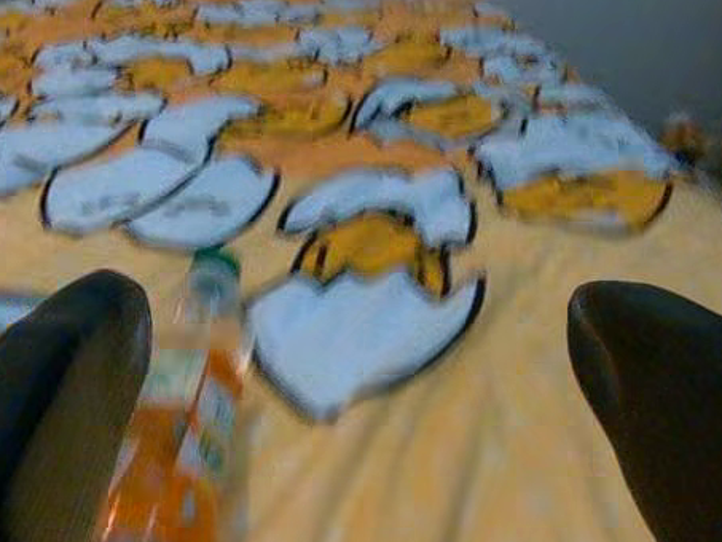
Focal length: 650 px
Q1. Identify whichever of the surface at (90, 15) and the surface at (348, 187) lies farther from the camera.
A1. the surface at (90, 15)

Q2. Which sits in front relative to the camera, the surface at (604, 271) or the surface at (39, 142)?
A2. the surface at (604, 271)

Q3. Of the surface at (295, 499) and the surface at (424, 316), which one is farther from the camera?
A3. the surface at (424, 316)

Q4. Estimate depth: the surface at (557, 539).
A4. 0.255m

